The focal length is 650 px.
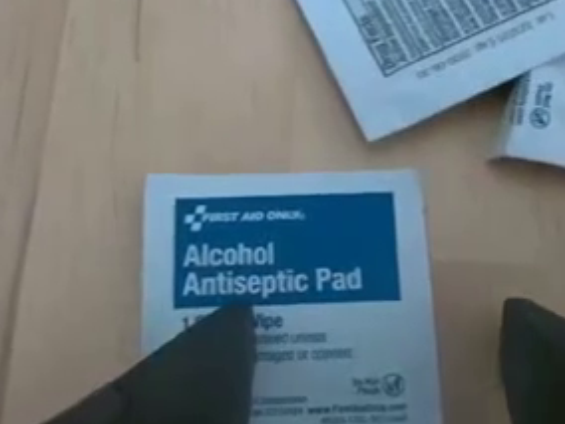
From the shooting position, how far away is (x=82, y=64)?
0.371 feet

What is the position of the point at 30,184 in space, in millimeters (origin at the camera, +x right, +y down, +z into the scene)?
(-41, -5, 108)

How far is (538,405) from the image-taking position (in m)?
0.088

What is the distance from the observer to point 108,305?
10.3 centimetres

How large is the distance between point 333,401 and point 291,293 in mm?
18

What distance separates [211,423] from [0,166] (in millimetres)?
60

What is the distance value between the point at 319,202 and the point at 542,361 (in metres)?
0.042

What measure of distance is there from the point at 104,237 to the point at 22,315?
0.056ft

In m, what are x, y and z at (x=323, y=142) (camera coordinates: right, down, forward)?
(0.007, -0.012, 0.108)

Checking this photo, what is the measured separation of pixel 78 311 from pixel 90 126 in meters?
0.031

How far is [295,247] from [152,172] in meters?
0.027

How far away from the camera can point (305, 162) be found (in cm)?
10.7

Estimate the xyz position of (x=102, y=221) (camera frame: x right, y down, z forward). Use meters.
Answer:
(-0.029, 0.002, 0.106)

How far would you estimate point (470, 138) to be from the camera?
0.353 feet

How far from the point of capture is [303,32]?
0.113 metres

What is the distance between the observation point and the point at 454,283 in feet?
0.333

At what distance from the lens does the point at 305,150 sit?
0.354ft

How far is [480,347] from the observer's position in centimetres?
9.9
